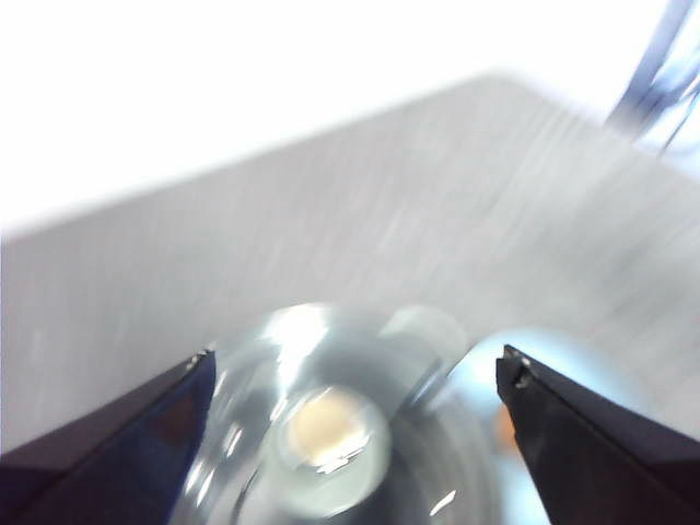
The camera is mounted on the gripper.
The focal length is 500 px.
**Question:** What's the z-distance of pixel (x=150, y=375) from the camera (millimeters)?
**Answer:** 506 millimeters

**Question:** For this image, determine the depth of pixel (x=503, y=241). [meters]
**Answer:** 0.689 meters

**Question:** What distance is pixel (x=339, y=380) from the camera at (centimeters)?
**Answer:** 39.4 centimeters

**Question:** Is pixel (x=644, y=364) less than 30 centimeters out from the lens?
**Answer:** No

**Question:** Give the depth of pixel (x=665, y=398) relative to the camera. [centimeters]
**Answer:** 52.9 centimeters

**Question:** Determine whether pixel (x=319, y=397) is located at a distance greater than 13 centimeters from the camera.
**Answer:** Yes

